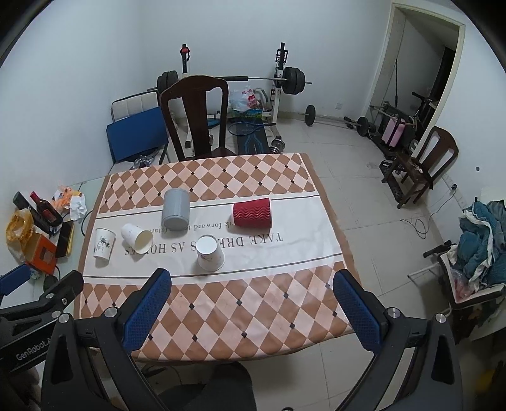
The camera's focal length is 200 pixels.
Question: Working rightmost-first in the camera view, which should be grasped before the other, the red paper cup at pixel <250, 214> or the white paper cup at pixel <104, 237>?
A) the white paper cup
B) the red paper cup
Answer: B

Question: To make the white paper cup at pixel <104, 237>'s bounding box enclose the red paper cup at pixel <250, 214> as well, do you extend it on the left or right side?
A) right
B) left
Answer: A

